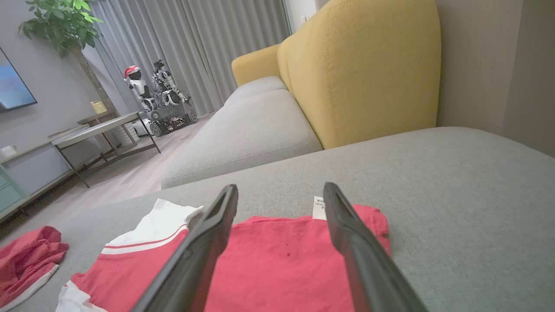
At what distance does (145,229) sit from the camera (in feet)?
1.206

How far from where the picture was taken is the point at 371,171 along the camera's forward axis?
1.155 feet

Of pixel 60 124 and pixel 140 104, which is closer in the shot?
pixel 60 124

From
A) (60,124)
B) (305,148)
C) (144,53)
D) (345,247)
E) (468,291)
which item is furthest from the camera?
(144,53)

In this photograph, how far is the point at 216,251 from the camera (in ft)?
0.259

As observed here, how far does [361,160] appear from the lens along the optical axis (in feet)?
1.280

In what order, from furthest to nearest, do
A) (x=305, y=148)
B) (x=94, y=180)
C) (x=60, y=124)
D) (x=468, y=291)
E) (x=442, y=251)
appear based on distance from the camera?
(x=60, y=124), (x=94, y=180), (x=305, y=148), (x=442, y=251), (x=468, y=291)

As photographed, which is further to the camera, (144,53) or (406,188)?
(144,53)

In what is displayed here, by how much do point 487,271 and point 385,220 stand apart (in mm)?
93

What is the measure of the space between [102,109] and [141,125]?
0.632m

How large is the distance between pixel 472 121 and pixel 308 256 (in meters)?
0.544

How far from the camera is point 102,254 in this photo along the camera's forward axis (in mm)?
334

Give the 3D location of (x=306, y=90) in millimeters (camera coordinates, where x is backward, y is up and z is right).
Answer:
(-789, 306, 105)

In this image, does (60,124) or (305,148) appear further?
(60,124)

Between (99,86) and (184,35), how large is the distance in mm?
1436

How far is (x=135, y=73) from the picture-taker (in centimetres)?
318.7

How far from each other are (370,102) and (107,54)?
4384 millimetres

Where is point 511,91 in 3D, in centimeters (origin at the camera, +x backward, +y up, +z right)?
(-39.2, 16.1, 45.6)

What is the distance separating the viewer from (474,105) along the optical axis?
477mm

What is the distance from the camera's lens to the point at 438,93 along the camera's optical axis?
54.9cm

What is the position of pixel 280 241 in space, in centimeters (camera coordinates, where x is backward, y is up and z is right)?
(-26.1, -8.3, 0.3)

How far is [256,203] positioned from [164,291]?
0.963 feet

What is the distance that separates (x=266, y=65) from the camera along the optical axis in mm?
2654
